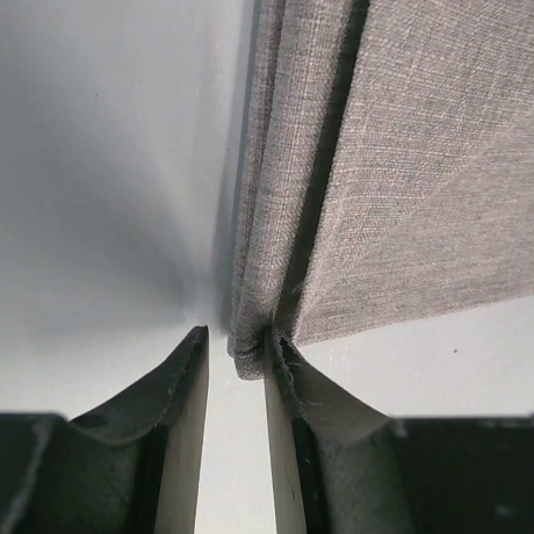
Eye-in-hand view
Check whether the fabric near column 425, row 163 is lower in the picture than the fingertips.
No.
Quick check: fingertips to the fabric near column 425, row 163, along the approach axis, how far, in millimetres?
The along-axis distance from the fingertips to the fabric near column 425, row 163 works out to 48 millimetres.
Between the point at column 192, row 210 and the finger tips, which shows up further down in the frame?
In the frame, the finger tips appear further down.
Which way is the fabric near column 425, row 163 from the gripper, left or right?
The fabric near column 425, row 163 is positioned to the gripper's right.
